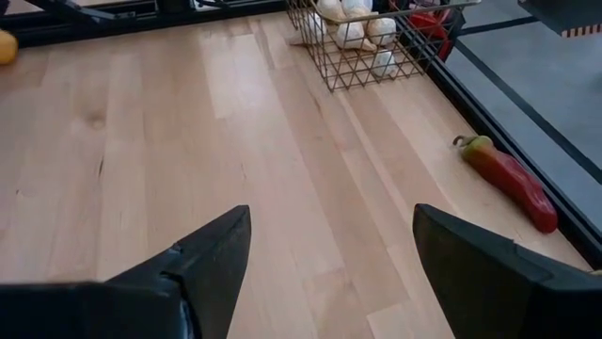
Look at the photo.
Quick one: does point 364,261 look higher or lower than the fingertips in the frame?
Lower.
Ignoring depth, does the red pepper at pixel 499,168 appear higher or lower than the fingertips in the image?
Higher.
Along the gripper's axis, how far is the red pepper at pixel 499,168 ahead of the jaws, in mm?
Around 231 mm.
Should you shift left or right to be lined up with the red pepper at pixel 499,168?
Right.
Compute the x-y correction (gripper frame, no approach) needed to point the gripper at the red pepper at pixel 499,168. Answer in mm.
Right: 216 mm, then down: 65 mm.
